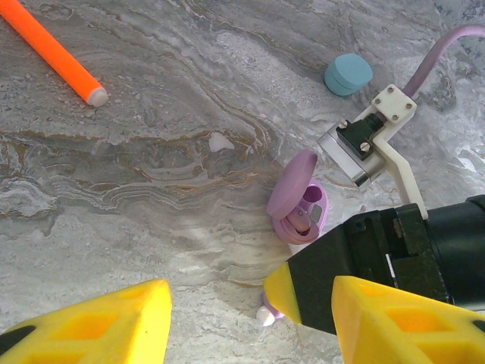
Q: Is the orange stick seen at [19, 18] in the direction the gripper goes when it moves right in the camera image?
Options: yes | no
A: no
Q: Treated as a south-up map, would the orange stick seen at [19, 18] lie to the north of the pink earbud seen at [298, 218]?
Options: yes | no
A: no
